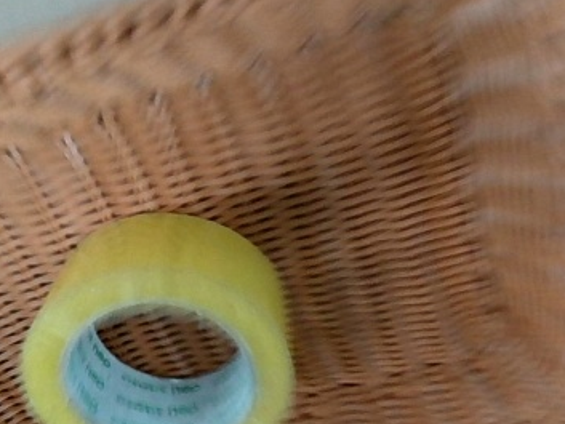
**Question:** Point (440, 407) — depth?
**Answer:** Approx. 30.9 centimetres

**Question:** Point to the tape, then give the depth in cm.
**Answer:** (178, 255), 24.7 centimetres

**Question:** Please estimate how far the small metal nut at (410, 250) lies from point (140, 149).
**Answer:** I can't tell, because I don't see any small metal nut.

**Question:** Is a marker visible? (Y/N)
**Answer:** N

